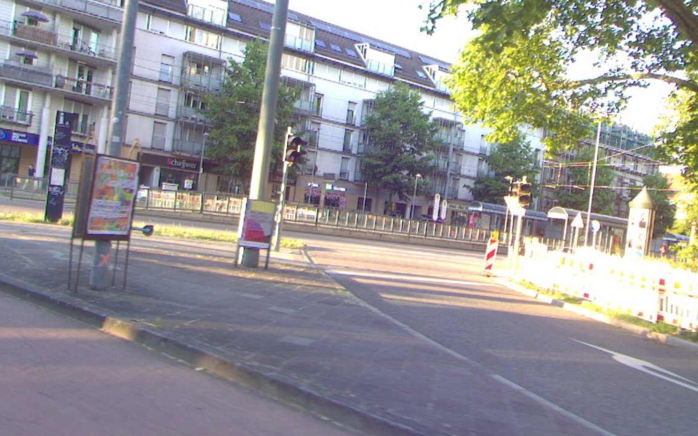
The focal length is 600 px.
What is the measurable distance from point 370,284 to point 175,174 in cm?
4405

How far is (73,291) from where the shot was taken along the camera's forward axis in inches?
278

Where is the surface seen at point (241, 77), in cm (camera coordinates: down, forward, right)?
(-1103, 5015, -862)

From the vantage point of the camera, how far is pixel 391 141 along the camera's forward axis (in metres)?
57.0

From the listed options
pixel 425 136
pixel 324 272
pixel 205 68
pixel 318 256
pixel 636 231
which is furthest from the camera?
pixel 425 136

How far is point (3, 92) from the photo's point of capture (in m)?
43.5

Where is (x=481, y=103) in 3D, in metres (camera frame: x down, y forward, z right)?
(-3.98, 21.50, 4.80)

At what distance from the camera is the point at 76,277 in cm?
790

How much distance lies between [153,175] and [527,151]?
39.7 meters

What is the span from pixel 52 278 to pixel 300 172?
152 feet

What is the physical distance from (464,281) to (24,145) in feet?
138

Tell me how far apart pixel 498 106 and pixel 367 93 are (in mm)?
44629

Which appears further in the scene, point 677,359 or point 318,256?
point 318,256

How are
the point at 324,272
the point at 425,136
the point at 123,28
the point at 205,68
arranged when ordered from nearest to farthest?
the point at 123,28, the point at 324,272, the point at 205,68, the point at 425,136

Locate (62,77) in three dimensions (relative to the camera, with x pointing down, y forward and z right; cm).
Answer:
(-989, 4607, -2071)

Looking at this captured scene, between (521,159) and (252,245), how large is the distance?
59430 millimetres

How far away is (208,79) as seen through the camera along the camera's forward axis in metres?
53.0

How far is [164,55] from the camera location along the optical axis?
172ft

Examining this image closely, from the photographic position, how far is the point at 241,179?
185 ft

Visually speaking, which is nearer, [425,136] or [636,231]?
[636,231]

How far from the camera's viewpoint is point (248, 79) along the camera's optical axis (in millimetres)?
48922

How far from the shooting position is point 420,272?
17914 mm
